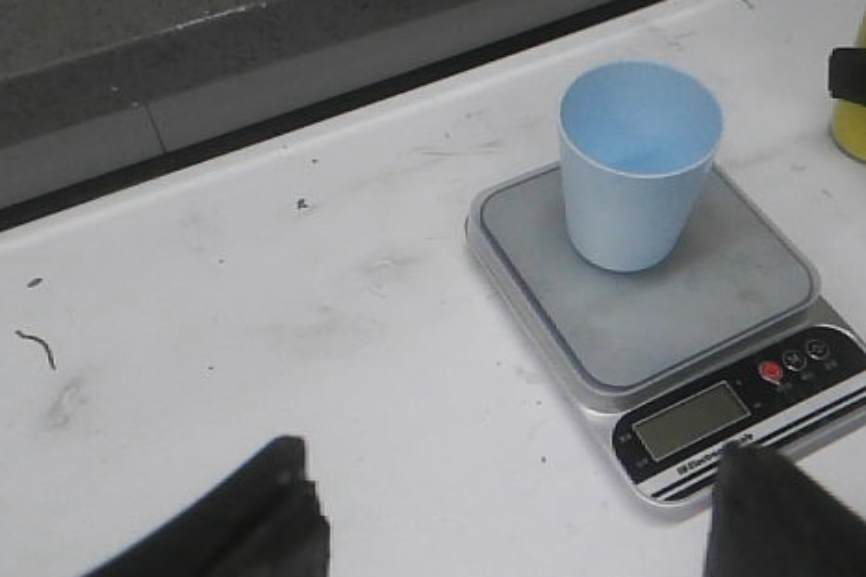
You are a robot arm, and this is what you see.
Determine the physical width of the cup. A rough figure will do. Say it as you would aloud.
seven centimetres
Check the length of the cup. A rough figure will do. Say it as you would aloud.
ten centimetres
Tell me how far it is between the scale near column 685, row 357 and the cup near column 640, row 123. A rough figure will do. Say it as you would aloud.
eleven centimetres
